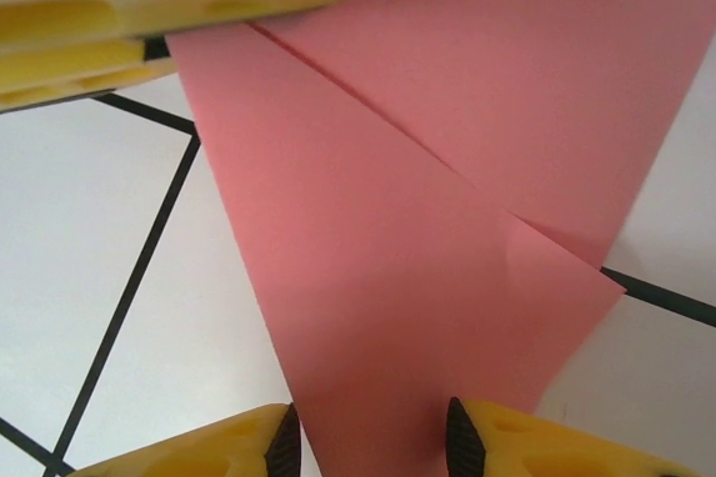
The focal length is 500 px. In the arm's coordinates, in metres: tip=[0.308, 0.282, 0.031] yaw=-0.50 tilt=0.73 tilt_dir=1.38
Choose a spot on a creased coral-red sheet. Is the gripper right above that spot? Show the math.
Creased coral-red sheet: pixel (464, 191)
Spot straight below the gripper: (388, 420)
Offset right in the picture ~ 0.019 m
Offset up in the picture ~ 0.048 m
Picture right, in the arm's axes = (cos(yaw), sin(yaw)) = (cos(-0.50), sin(-0.50)) = (0.878, -0.479)
Picture up, in the arm's axes = (-sin(yaw), cos(yaw)) = (0.479, 0.878)
Move = offset right * picture right + offset up * picture up = 0.019 * (0.878, -0.479) + 0.048 * (0.479, 0.878) = (0.040, 0.033) m
Goal = tip + move = (0.308, 0.282) + (0.040, 0.033) = (0.348, 0.315) m
Length of the move = sqrt(0.040**2 + 0.033**2) = 0.052 m
Lined up (within 0.02 m)? 0.052 >= 0.02, so no
